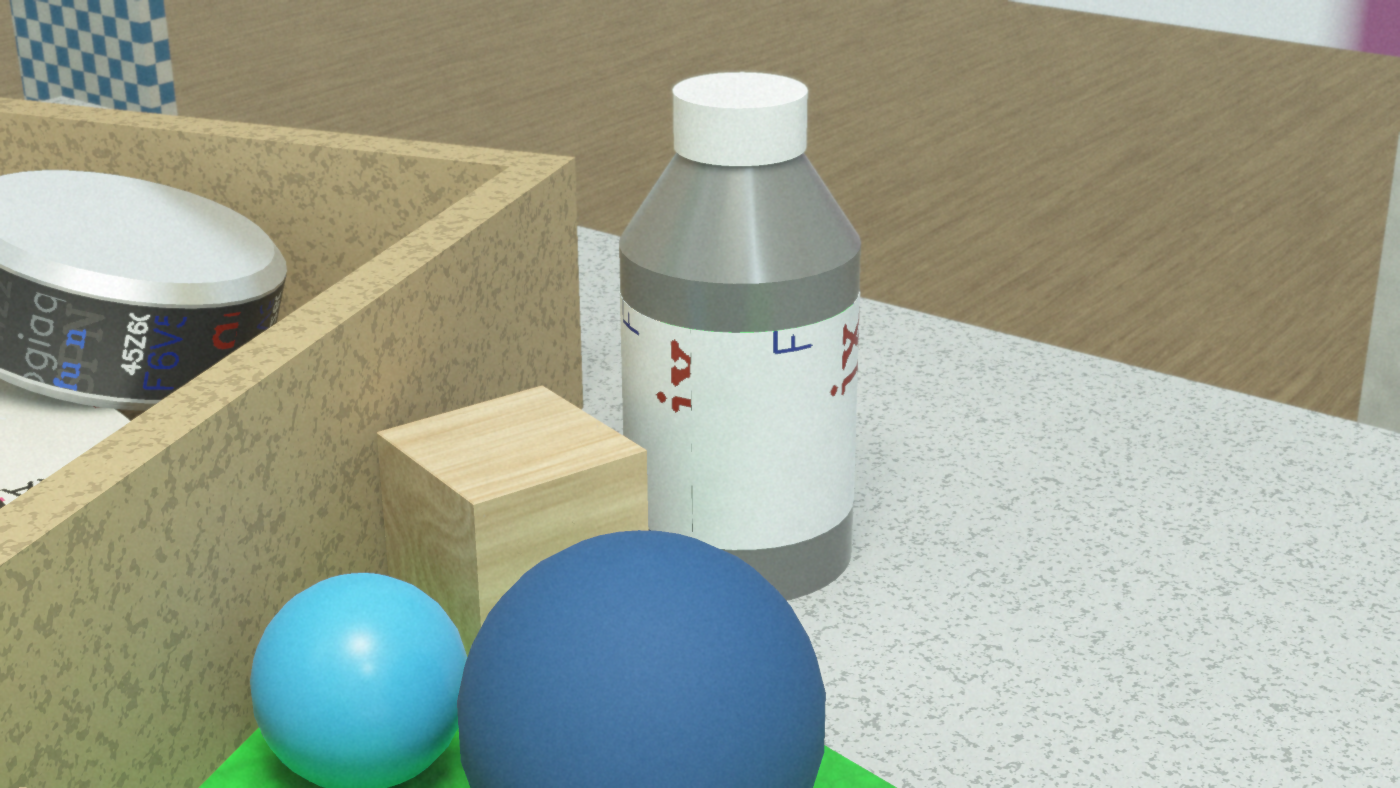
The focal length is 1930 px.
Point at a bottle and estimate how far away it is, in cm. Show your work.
Position in the image: (745, 336)
Edge pixels: (621, 337), (858, 337)
Apparent size = 858 - 621 = 237 px
Real size ≈ 5.4 cm
Depth = focal length * real size / apparent size = 1930 * 5.4 / 237 = 44.0 cm
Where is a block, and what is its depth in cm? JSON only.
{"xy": [501, 496], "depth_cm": 40.8}
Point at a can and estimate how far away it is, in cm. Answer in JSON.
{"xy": [125, 286], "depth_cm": 46.8}
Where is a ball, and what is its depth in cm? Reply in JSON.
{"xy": [358, 682], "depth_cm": 36.2}
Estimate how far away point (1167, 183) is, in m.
3.77
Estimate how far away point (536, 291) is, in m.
0.51
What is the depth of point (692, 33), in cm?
491.5
